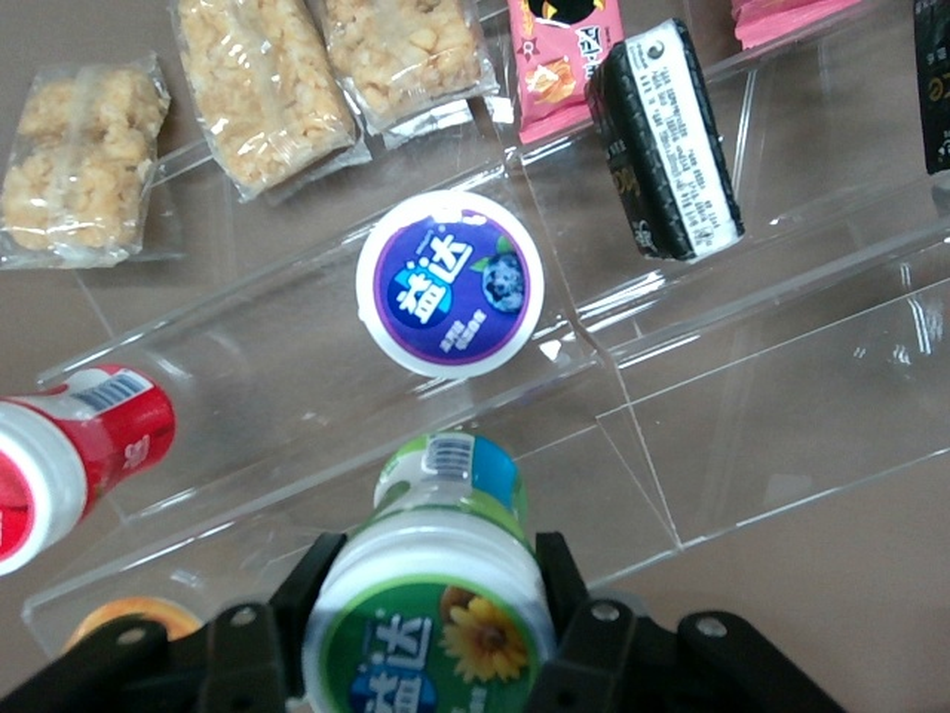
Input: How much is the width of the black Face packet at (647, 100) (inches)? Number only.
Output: 1.6
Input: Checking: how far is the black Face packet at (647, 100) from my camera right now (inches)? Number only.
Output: 7.1
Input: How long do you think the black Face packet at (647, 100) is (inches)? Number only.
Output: 2.9
